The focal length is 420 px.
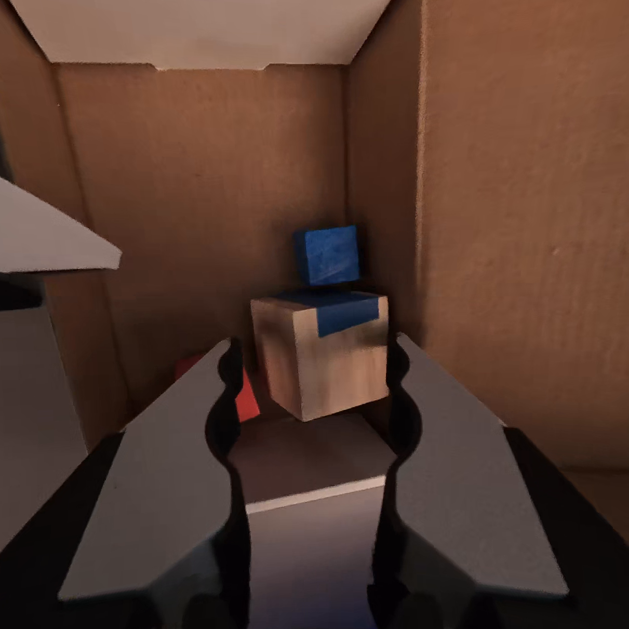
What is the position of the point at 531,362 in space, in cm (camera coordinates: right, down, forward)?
(7.2, 1.7, 13.7)

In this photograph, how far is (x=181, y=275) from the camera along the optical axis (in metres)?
0.170

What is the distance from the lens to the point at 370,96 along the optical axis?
155mm

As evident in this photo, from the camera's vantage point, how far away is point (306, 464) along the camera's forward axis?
6.09 inches

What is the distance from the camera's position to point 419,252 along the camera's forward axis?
5.36 inches

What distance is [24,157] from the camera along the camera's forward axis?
0.383ft

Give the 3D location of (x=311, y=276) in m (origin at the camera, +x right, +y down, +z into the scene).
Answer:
(-0.001, -0.012, 0.159)

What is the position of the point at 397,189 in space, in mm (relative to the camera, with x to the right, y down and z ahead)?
(27, -38, 142)

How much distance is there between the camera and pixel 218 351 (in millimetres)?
121

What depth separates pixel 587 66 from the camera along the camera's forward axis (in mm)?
121

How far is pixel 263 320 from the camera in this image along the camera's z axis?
16.1cm

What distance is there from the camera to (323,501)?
20.5 cm

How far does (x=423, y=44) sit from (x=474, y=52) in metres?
0.015
